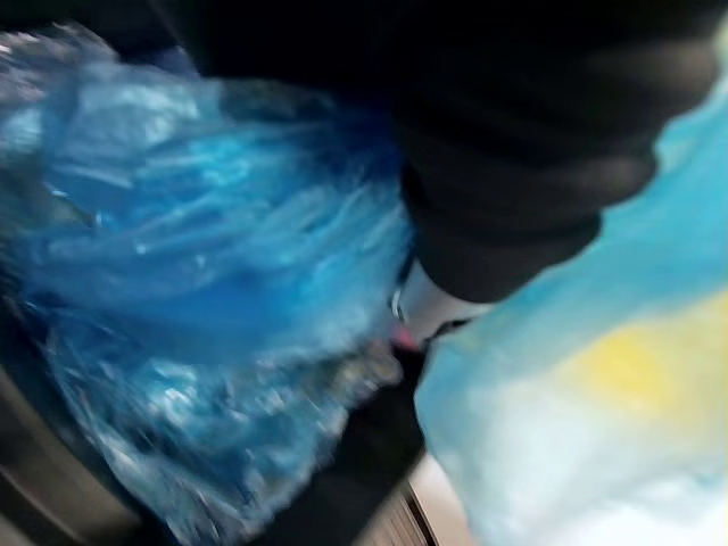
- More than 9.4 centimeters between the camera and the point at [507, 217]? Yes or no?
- no
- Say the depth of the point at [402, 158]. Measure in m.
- 0.088 meters
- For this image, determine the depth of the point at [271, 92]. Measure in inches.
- 3.0 inches
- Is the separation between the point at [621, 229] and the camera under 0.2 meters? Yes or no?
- yes
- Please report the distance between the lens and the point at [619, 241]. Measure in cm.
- 13.1 centimeters
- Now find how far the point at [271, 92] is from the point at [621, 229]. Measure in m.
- 0.130 meters
